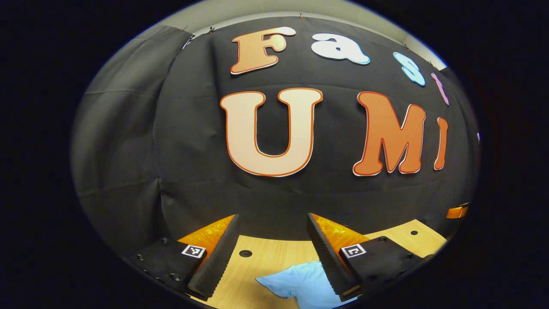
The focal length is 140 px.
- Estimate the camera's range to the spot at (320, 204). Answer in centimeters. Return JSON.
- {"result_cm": 44.9}
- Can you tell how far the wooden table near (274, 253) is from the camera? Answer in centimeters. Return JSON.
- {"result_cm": 45.1}
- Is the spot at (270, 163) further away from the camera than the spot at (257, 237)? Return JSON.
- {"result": false}
